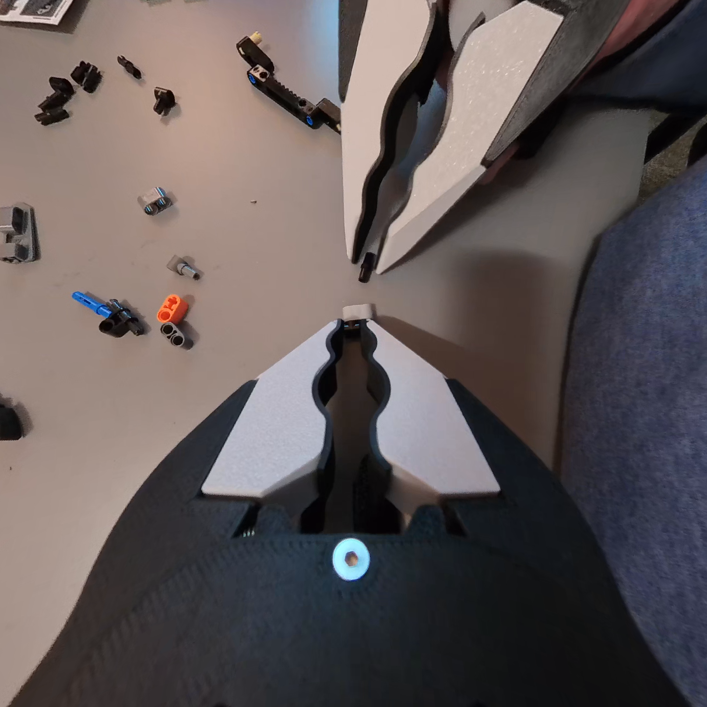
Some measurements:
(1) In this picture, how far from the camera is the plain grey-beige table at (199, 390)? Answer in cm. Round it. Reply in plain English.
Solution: The z-distance from the camera to the plain grey-beige table at (199, 390) is 15 cm.
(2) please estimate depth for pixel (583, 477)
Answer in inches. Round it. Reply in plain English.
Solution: The range from the camera to pixel (583, 477) is 4 in.
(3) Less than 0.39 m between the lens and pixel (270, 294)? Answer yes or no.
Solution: yes
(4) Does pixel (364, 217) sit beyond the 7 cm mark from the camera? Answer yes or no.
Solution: yes
